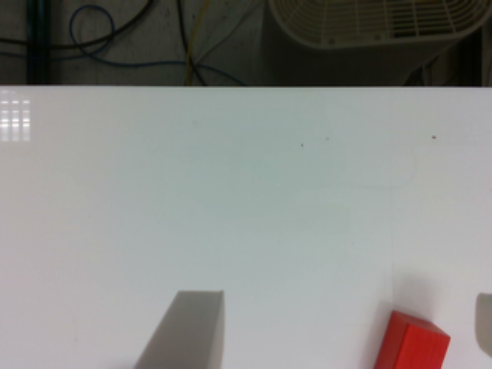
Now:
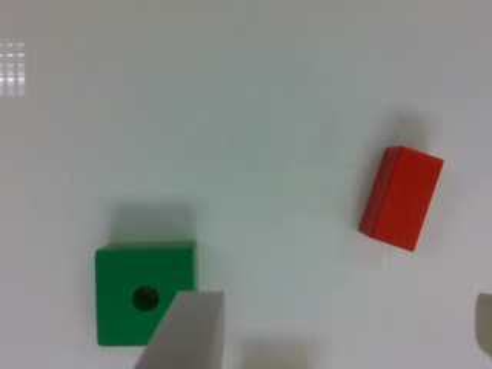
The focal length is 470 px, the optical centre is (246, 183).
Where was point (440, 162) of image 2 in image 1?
[447, 338]
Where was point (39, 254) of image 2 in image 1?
out of view
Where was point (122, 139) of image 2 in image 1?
[124, 302]
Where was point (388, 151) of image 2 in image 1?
[394, 316]
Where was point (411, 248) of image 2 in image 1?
out of view
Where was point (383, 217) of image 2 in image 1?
out of view
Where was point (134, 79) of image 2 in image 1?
[137, 242]
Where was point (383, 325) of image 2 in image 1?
out of view
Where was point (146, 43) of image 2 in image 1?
[150, 207]
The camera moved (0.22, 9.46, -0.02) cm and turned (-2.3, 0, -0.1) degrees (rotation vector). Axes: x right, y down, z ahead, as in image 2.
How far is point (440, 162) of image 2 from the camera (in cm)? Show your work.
In image 1: (447, 338)
Lens distortion: small
Corrected for the turn = (447, 338) rotated by (2.3, 0, 0.1) degrees = (444, 318)
Parallax in y = 318 - 162 = 156 px
Pixels from centre = 318 - 183 = 135 px
Depth = (focal length · move down - pixels from centre · move ahead) / parallax = (470 · 9.46 - 135 · (-0.02)) / 156 = (4446.2 - (-2.7)) / 156 = 4448.9 / 156 = 28.5 cm
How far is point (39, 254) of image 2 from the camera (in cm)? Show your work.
In image 1: out of view, so can't triangulate
Depth by eye ≈ 31.7 cm
